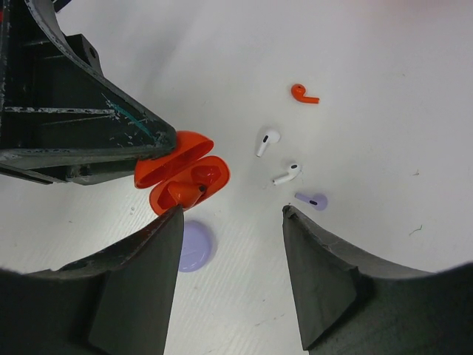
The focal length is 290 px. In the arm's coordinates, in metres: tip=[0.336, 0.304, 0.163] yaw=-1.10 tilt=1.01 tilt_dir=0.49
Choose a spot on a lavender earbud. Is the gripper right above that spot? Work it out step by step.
Lavender earbud: pixel (312, 200)
Going straight down, the gripper lands at: (237, 212)
Offset right in the image ≈ 0.075 m
Offset up in the image ≈ 0.012 m
Image right, in the arm's axes = (cos(yaw), sin(yaw)) = (cos(-1.10), sin(-1.10)) = (0.454, -0.891)
Image up, in the arm's axes = (-sin(yaw), cos(yaw)) = (0.891, 0.454)
Move = offset right × image right + offset up × image up = 0.075 × (0.454, -0.891) + 0.012 × (0.891, 0.454) = (0.045, -0.061) m
Target = tip + move = (0.336, 0.304) + (0.045, -0.061) = (0.381, 0.243) m
Length of the move = √(0.045² + (-0.061)²) = 0.076 m
Lined up (within 0.02 m)? 0.076 ≥ 0.02, so no
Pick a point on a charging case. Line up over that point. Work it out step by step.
Charging case: pixel (194, 181)
Going straight down, the gripper lands at: (237, 212)
Offset right in the image ≈ -0.021 m
Offset up in the image ≈ 0.016 m
Image right, in the arm's axes = (cos(yaw), sin(yaw)) = (cos(-1.10), sin(-1.10)) = (0.454, -0.891)
Image up, in the arm's axes = (-sin(yaw), cos(yaw)) = (0.891, 0.454)
Move = offset right × image right + offset up × image up = -0.021 × (0.454, -0.891) + 0.016 × (0.891, 0.454) = (0.005, 0.026) m
Target = tip + move = (0.336, 0.304) + (0.005, 0.026) = (0.341, 0.330) m
Length of the move = √(0.005² + 0.026²) = 0.026 m
Lined up before the move (within 0.02 m)? 0.026 ≥ 0.02, so no
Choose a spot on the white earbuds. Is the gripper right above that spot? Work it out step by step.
White earbuds: pixel (267, 140)
Going straight down, the gripper lands at: (237, 212)
Offset right in the image ≈ 0.031 m
Offset up in the image ≈ 0.073 m
Image right, in the arm's axes = (cos(yaw), sin(yaw)) = (cos(-1.10), sin(-1.10)) = (0.454, -0.891)
Image up, in the arm's axes = (-sin(yaw), cos(yaw)) = (0.891, 0.454)
Move = offset right × image right + offset up × image up = 0.031 × (0.454, -0.891) + 0.073 × (0.891, 0.454) = (0.079, 0.006) m
Target = tip + move = (0.336, 0.304) + (0.079, 0.006) = (0.415, 0.310) m
Length of the move = √(0.079² + 0.006²) = 0.079 m
Lined up (within 0.02 m)? 0.079 ≥ 0.02, so no
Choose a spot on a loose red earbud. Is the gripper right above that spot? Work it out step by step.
Loose red earbud: pixel (301, 93)
Going straight down, the gripper lands at: (237, 212)
Offset right in the image ≈ 0.068 m
Offset up in the image ≈ 0.124 m
Image right, in the arm's axes = (cos(yaw), sin(yaw)) = (cos(-1.10), sin(-1.10)) = (0.454, -0.891)
Image up, in the arm's axes = (-sin(yaw), cos(yaw)) = (0.891, 0.454)
Move = offset right × image right + offset up × image up = 0.068 × (0.454, -0.891) + 0.124 × (0.891, 0.454) = (0.141, -0.004) m
Target = tip + move = (0.336, 0.304) + (0.141, -0.004) = (0.477, 0.300) m
Length of the move = √(0.141² + (-0.004)²) = 0.141 m
Lined up (within 0.02 m)? 0.141 ≥ 0.02, so no
